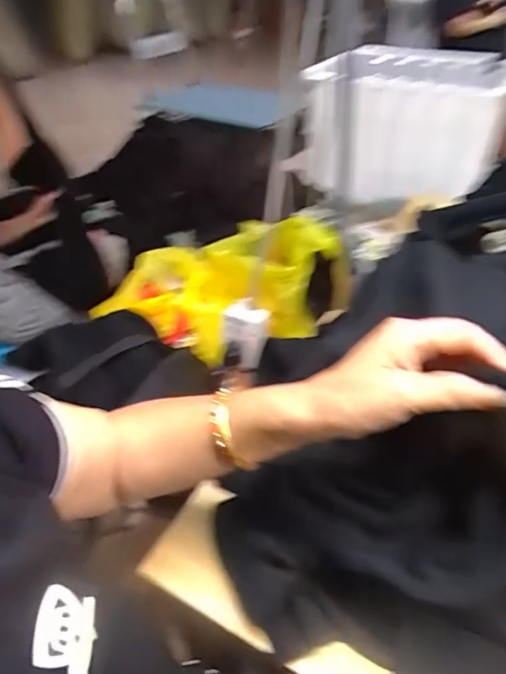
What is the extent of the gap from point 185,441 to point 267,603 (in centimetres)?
18.7

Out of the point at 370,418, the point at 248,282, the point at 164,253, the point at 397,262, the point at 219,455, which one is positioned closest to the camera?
the point at 370,418

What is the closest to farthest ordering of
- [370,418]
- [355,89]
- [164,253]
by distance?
[370,418]
[164,253]
[355,89]

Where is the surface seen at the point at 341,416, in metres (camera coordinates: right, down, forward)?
(0.056, 0.050, 0.306)

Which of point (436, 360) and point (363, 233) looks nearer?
point (436, 360)

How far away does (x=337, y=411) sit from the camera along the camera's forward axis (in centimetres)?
30.7

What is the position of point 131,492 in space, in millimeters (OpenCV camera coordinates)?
(-100, 128, 400)

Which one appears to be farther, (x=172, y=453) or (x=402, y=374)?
(x=172, y=453)

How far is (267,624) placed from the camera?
43.2 centimetres

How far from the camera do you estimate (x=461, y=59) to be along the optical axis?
91.30 inches

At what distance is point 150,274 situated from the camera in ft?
3.290

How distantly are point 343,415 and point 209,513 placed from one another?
10.89 inches

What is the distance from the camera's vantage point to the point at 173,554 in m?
0.481

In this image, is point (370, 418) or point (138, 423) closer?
point (370, 418)

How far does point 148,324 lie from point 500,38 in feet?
7.434

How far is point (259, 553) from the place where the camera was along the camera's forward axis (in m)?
0.423

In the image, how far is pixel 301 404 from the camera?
0.325 meters

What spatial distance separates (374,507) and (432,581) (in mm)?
67

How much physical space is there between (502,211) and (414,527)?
0.405 m

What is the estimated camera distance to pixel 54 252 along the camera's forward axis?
1.678 m

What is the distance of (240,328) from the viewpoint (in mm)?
706

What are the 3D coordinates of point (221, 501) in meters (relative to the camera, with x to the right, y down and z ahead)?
(-0.034, 0.178, 0.525)

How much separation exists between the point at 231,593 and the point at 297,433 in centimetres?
21.8
